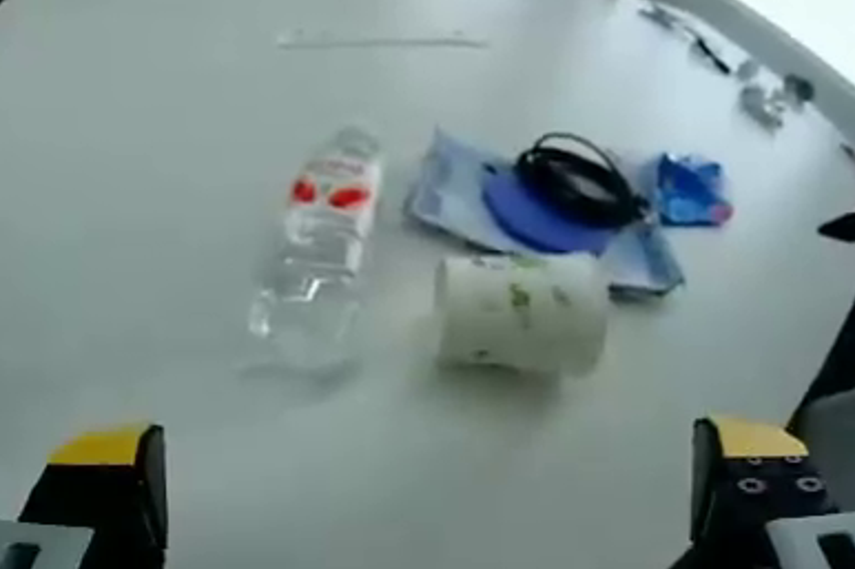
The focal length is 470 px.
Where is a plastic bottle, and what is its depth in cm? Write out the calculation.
Position in the image: (304, 313)
Edge pixels: (277, 240), (362, 254)
Size in the image = sqrt((362 - 277)^2 + (254 - 240)^2) = 86 px
True size ≈ 4.3 cm
Distance from the camera = focal length * true size / size in the image = 470 * 4.3 / 86 = 23.5 cm
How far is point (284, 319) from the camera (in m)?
0.22
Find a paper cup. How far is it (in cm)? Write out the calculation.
Position in the image: (521, 313)
Edge pixels: (522, 257), (522, 368)
Size in the image = 368 - 257 = 111 px
True size ≈ 5.6 cm
Distance from the camera = focal length * true size / size in the image = 470 * 5.6 / 111 = 23.7 cm
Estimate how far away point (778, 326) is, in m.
0.33
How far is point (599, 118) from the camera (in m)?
0.53
